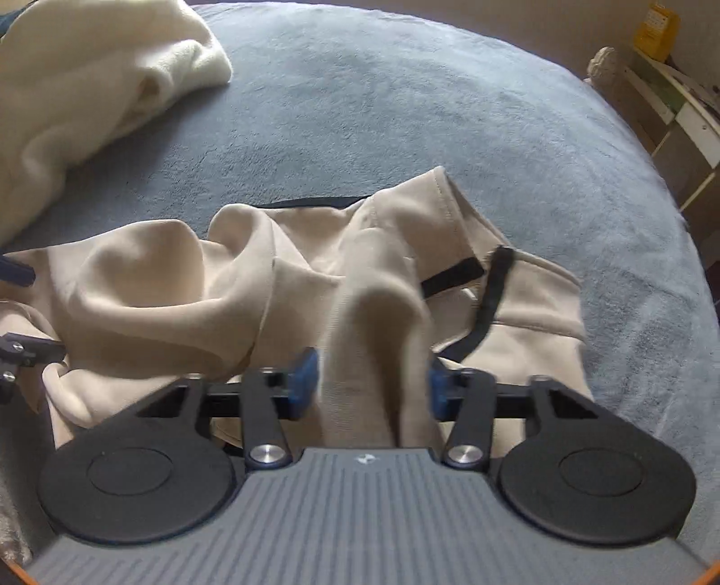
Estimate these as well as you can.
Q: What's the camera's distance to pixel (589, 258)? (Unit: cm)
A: Approximately 29.0 centimetres.
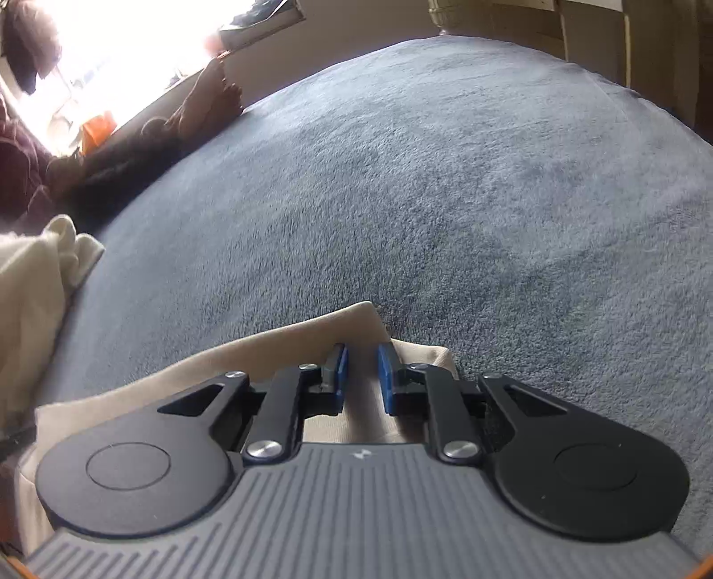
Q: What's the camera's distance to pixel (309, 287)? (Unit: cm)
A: Approximately 22.1 centimetres.
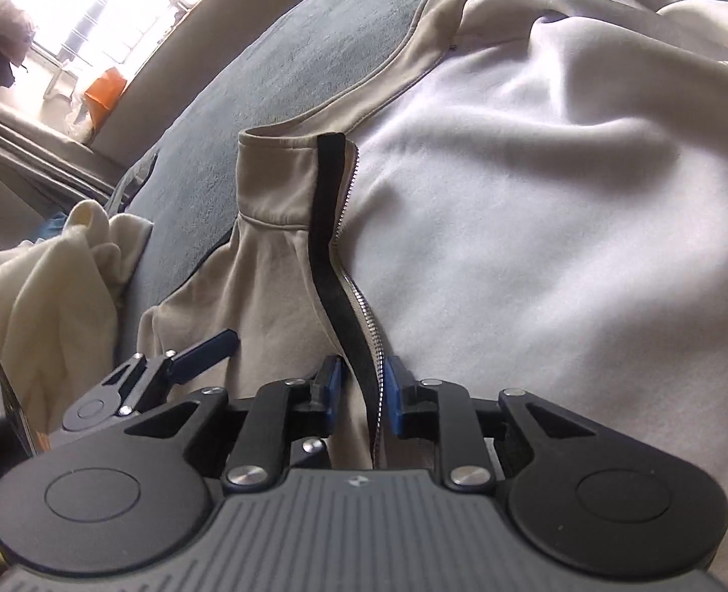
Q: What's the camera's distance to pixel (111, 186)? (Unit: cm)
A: Approximately 132.3 centimetres.
